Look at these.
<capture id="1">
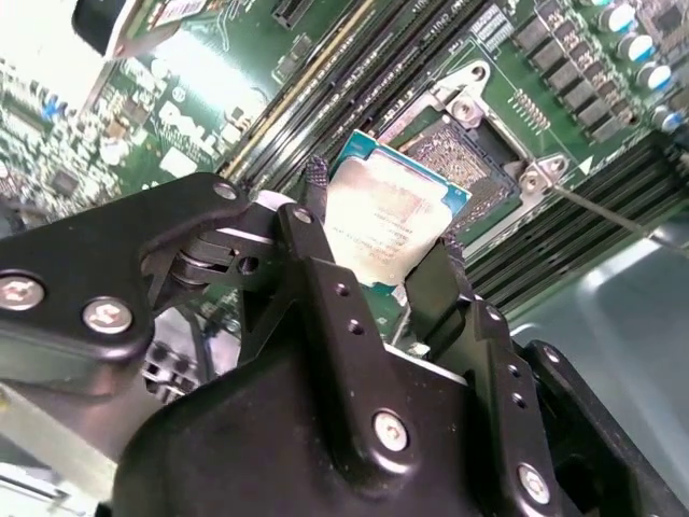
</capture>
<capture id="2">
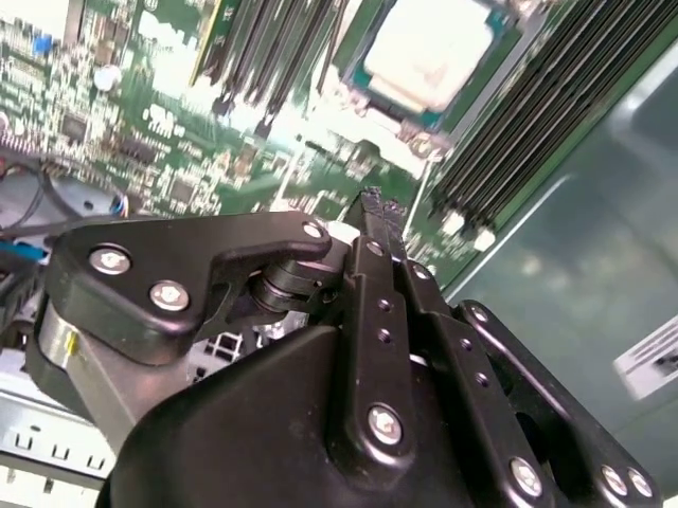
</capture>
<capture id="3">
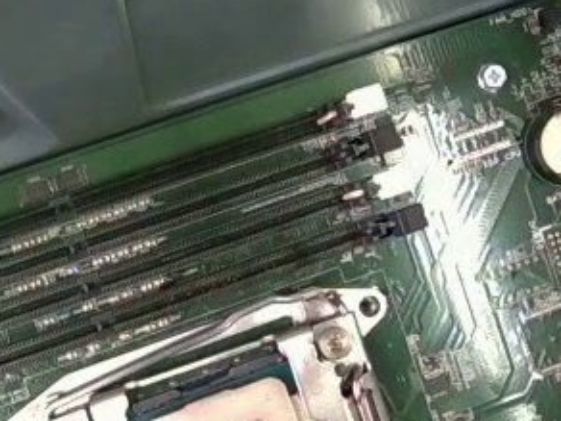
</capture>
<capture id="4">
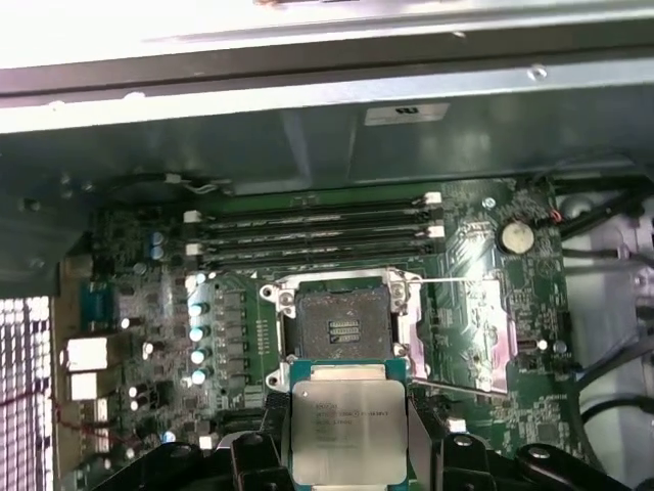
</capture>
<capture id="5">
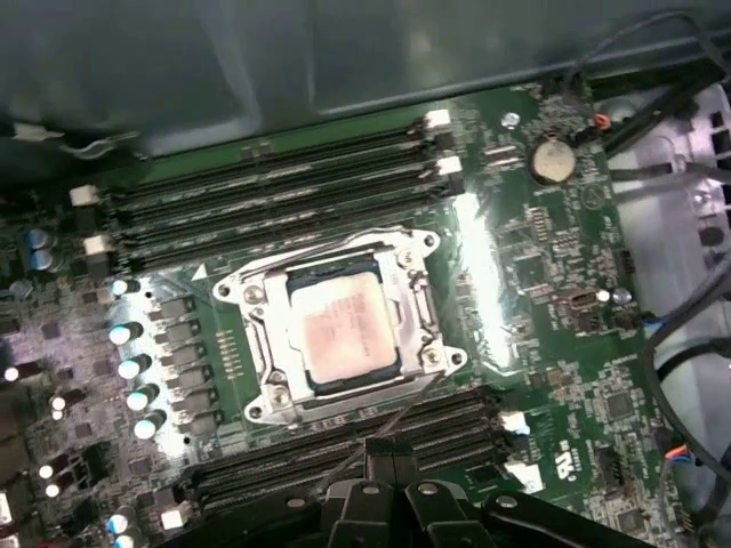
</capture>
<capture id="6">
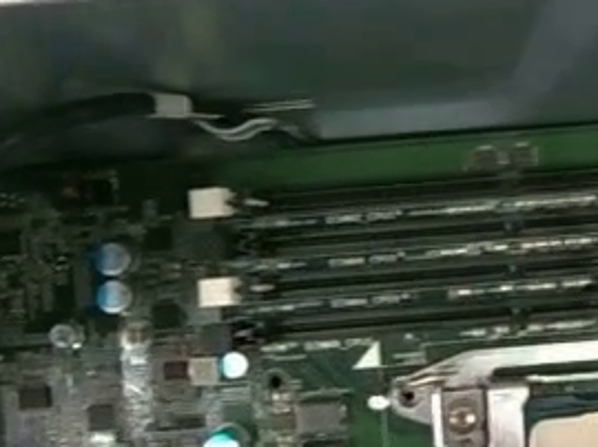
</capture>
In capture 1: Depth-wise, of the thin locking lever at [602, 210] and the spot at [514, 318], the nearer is the thin locking lever at [602, 210].
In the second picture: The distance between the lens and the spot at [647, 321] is 5.5 inches.
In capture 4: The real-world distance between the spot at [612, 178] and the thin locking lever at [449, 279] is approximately 5.5 inches.
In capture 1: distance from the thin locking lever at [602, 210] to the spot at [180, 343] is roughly 10.0 inches
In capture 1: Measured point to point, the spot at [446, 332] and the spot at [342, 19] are 4.6 inches apart.
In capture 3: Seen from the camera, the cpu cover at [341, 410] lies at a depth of 7.6 inches.
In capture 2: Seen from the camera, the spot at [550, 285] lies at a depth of 7.3 inches.
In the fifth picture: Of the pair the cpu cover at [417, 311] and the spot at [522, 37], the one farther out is the cpu cover at [417, 311].
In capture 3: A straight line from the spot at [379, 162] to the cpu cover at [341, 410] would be 2.5 inches long.
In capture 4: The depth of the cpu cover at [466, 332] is 10.1 inches.
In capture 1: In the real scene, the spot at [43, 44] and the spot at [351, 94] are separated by 4.6 inches, point to point.
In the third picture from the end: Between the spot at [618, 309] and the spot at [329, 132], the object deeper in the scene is the spot at [618, 309].
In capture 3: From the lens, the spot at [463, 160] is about 8.2 inches away.
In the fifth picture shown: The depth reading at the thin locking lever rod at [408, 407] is 8.2 inches.
